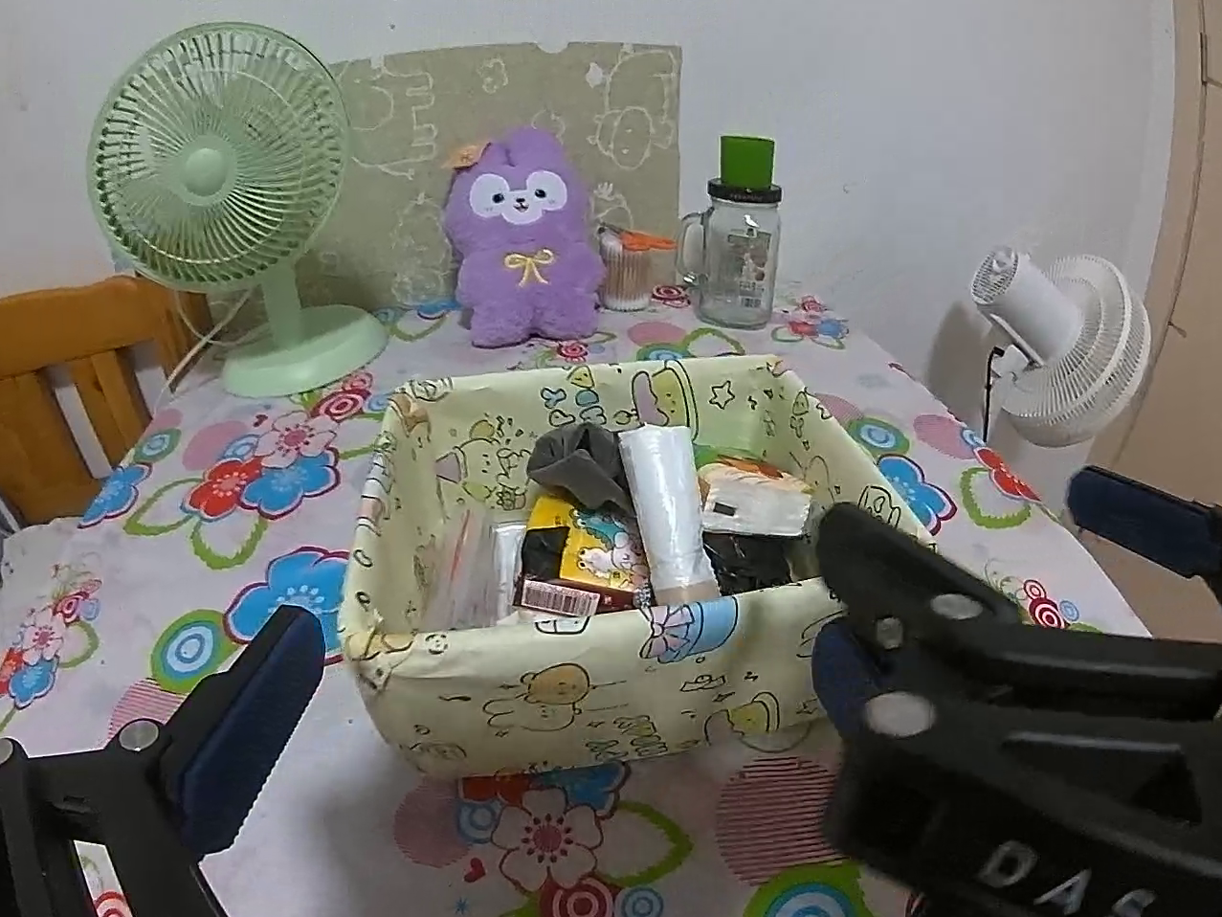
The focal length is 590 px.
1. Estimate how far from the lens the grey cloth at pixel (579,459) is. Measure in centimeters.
I'd say 24.2 cm.
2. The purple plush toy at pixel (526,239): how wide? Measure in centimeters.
13.4 cm, roughly.
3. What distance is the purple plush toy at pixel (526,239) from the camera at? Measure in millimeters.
About 505 mm.
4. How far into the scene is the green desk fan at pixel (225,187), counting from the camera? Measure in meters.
0.337 m from the camera.
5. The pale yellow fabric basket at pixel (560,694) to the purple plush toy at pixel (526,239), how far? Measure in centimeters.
roughly 42.7 cm
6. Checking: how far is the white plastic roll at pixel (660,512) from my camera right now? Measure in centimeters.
21.7 cm from the camera.
